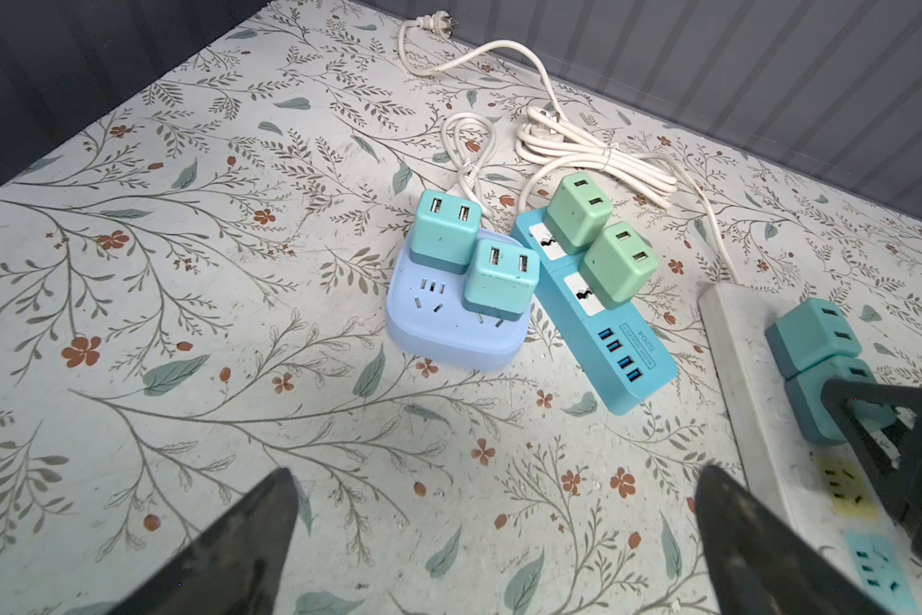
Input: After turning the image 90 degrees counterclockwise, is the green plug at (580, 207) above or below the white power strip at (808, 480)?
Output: below
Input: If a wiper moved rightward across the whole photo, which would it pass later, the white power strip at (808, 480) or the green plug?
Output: the white power strip
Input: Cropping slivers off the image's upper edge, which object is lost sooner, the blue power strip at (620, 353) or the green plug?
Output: the green plug
